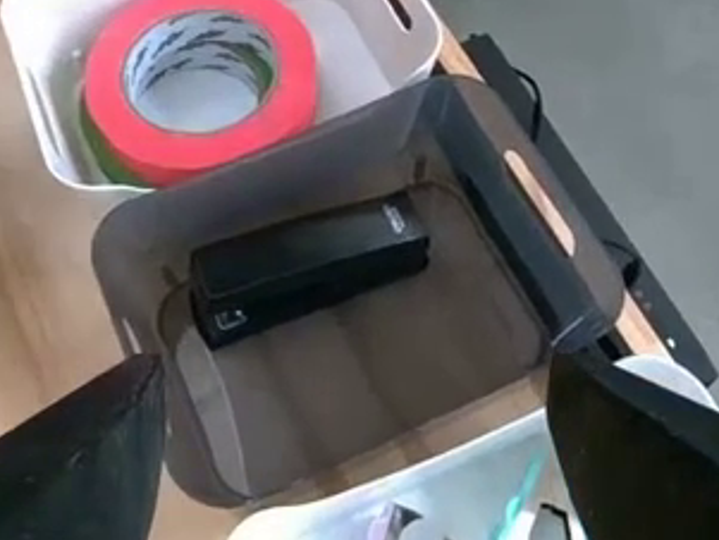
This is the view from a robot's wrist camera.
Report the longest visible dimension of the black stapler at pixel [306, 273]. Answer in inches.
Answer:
4 inches
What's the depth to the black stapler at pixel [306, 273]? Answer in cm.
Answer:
36 centimetres
